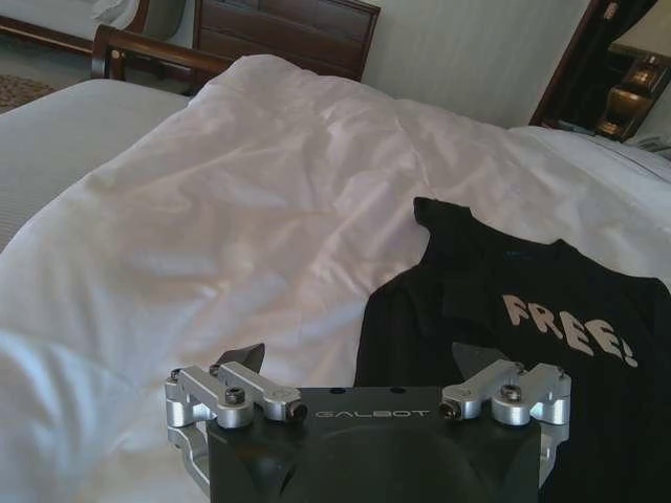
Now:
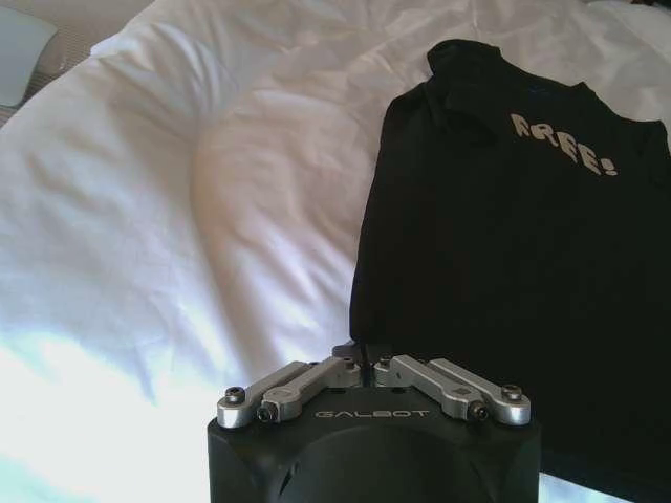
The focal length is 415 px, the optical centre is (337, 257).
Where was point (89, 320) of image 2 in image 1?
out of view
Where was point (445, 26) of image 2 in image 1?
[399, 192]
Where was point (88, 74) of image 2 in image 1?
out of view
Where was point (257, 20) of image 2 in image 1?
[166, 248]
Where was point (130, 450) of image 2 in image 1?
out of view
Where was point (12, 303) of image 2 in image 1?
out of view
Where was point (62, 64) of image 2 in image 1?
out of view
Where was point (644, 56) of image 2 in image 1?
[590, 189]
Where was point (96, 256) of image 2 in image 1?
out of view
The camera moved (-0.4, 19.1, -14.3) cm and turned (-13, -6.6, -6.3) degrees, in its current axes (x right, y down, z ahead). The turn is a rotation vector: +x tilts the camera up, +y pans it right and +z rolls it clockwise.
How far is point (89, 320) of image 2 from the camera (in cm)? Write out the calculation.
Match in image 1: out of view, so can't triangulate
Estimated depth ≈ 23.7 cm
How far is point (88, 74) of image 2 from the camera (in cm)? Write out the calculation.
Match in image 1: out of view, so can't triangulate
Estimated depth ≈ 33.1 cm
